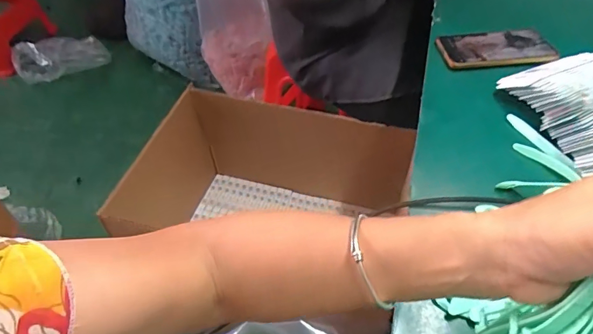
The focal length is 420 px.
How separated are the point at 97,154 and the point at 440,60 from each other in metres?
1.116

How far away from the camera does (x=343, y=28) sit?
772mm

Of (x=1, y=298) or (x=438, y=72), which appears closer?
(x=1, y=298)

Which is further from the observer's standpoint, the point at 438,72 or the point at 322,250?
the point at 438,72

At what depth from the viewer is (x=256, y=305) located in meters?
0.294

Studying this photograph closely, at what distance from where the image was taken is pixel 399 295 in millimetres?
261

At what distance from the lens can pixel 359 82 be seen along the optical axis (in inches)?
33.48

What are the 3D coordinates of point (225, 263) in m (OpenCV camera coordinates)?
(-0.048, 0.066, 0.291)

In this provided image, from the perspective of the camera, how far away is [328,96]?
91.7 centimetres

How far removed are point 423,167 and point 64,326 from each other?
406 mm

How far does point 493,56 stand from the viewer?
591 millimetres

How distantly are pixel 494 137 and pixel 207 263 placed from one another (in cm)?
38.1

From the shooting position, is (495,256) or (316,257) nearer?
(495,256)

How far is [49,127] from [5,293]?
1.666 m

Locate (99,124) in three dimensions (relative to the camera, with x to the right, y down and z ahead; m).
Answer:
(-0.684, -0.148, 1.490)

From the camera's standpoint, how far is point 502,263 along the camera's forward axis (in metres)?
0.227

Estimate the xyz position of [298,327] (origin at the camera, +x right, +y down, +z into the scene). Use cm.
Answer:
(0.3, 21.2, 56.2)

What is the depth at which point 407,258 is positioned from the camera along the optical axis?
0.826ft

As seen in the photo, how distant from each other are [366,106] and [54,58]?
5.358 ft

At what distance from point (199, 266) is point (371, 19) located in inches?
24.00

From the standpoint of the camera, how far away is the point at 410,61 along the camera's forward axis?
2.629 ft

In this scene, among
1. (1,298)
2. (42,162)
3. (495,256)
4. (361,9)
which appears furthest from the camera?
(42,162)

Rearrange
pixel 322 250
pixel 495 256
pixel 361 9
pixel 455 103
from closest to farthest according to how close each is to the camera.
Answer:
pixel 495 256 < pixel 322 250 < pixel 455 103 < pixel 361 9
